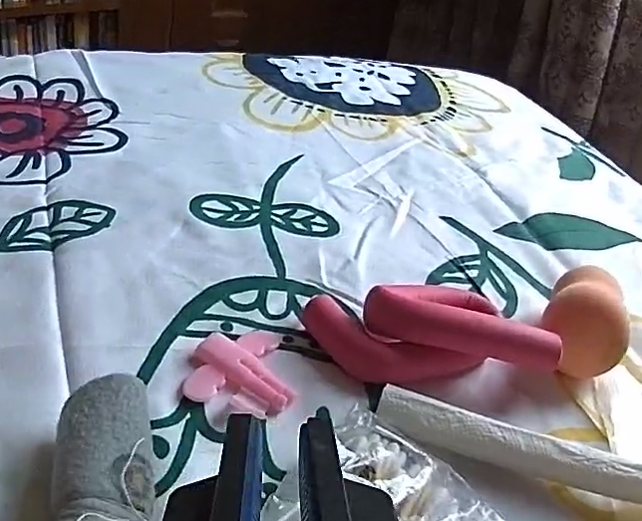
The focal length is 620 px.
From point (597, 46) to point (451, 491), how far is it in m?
1.237

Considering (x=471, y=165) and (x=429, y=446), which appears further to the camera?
(x=471, y=165)

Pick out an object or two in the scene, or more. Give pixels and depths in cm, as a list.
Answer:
- worktop [33, 314]: 21.3 cm

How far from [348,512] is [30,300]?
175mm

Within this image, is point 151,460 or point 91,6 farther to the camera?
point 91,6

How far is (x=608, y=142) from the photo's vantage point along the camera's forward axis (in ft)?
4.149

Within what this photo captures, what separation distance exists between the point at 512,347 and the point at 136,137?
0.790 ft

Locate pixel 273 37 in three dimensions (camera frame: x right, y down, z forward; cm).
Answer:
(-13.5, -66.9, 174.8)

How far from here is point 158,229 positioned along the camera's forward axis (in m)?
0.268

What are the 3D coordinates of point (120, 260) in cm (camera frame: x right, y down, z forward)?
(-8.4, 0.0, 24.7)

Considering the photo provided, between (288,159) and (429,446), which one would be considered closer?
(429,446)

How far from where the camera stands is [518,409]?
0.716 ft

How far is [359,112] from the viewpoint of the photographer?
421 mm

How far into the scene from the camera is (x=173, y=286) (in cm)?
24.0

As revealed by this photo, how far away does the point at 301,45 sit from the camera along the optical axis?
70.31 inches

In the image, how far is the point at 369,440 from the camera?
0.192 m

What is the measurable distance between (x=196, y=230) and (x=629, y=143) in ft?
4.162

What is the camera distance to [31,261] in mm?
237
